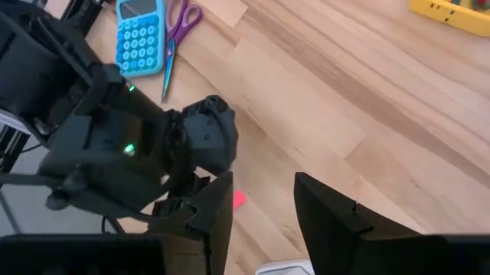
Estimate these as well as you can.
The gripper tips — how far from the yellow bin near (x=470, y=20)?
It's 12.2 in.
